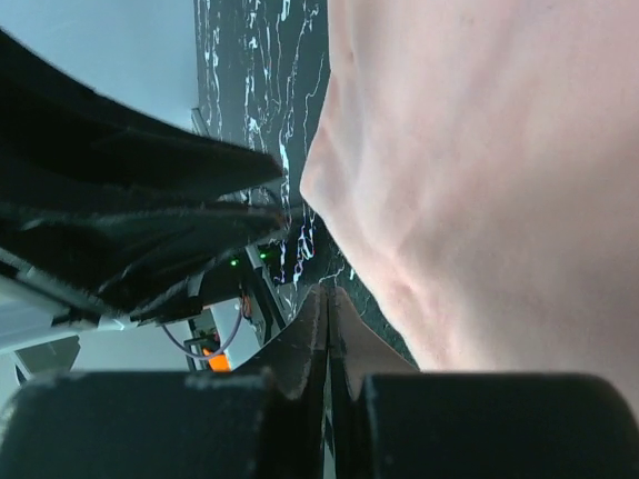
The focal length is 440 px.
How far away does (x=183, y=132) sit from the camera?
0.186 meters

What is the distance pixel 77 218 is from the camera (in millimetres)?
151

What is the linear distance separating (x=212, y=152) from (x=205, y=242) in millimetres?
39

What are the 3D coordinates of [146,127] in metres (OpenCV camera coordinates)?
(-0.071, -0.046, 0.180)

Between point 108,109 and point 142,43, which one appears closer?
point 108,109

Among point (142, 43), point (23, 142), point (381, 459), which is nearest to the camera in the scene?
point (381, 459)

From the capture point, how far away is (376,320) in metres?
0.276

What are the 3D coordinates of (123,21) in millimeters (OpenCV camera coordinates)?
(-262, -292, 583)

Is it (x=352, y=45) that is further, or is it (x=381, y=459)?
(x=352, y=45)

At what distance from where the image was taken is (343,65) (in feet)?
0.660

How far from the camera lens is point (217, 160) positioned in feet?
0.637

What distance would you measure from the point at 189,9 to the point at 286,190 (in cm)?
38.7

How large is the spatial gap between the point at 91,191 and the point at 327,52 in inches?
6.35

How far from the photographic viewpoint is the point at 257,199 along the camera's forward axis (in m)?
0.449

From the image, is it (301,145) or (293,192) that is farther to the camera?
(293,192)

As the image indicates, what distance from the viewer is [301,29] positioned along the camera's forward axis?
0.921 feet

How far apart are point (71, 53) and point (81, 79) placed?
0.041 meters

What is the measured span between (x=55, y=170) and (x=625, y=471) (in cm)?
20.4

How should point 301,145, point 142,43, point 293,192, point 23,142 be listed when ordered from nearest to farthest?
point 23,142 → point 301,145 → point 293,192 → point 142,43

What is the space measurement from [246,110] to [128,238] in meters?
0.295

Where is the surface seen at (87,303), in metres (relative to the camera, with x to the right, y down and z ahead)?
(-0.096, 0.027, 0.182)

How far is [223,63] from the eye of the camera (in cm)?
47.7

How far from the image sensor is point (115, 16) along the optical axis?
1.879 feet
